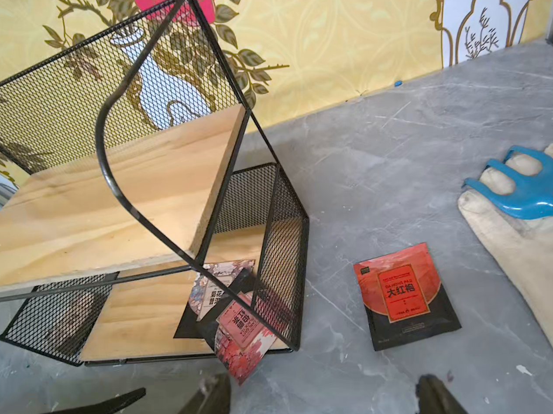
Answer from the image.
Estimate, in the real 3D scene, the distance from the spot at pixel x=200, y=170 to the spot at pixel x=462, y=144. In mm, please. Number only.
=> 324
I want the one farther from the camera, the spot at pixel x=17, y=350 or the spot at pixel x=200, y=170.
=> spot at pixel x=17, y=350
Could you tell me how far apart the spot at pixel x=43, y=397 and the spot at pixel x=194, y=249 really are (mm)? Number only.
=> 380
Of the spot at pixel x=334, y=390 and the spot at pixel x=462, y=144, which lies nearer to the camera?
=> spot at pixel x=334, y=390
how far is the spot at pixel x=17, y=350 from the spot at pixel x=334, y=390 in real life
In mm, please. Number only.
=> 492
